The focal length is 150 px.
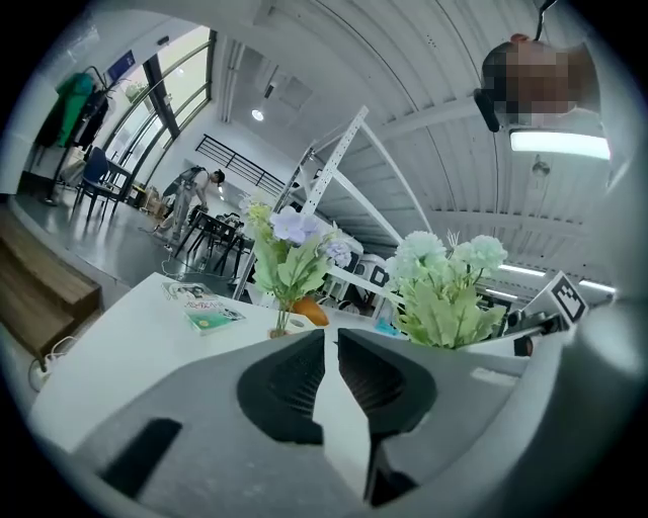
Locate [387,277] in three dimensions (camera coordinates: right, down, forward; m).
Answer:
(0.528, 0.182, 1.311)

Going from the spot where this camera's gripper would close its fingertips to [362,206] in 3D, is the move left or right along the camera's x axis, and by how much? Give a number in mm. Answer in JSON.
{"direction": "right", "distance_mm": 196}

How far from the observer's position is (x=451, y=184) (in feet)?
5.927

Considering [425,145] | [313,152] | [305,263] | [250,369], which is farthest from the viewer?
[425,145]

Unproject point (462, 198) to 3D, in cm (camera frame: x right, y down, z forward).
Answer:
(217.2, -95.6, 191.8)

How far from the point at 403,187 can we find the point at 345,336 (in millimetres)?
1320

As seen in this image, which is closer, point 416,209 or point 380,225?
point 380,225

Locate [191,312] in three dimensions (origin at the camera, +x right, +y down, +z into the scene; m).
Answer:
(-0.311, 0.125, 0.269)

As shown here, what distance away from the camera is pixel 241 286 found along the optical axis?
3.385ft

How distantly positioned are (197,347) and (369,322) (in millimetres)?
1712

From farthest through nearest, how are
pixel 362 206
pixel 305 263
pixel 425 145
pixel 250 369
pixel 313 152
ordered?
pixel 425 145 → pixel 313 152 → pixel 362 206 → pixel 305 263 → pixel 250 369

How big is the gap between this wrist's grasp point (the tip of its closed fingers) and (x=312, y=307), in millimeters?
780

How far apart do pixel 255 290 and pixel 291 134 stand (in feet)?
18.017

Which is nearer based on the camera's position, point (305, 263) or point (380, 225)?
point (305, 263)

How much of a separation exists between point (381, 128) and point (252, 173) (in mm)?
5042

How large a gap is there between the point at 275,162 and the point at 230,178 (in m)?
1.794

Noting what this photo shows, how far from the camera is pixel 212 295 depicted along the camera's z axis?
0.388 m

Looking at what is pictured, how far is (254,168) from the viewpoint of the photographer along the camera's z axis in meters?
4.835

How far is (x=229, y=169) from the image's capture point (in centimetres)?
435.3

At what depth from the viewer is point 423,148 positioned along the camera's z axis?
151.0 cm

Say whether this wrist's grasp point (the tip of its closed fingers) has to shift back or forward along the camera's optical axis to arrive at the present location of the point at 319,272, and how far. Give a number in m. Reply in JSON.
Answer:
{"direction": "forward", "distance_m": 0.102}

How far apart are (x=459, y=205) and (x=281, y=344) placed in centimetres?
320.1

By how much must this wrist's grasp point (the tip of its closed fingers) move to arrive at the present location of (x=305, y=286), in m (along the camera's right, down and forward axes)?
(-0.039, -0.014, 0.089)

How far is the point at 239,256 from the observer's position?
2227 millimetres

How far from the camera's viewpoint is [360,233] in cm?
138.4

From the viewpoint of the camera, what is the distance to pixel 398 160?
1.899 m

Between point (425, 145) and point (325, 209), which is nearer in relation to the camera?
point (325, 209)
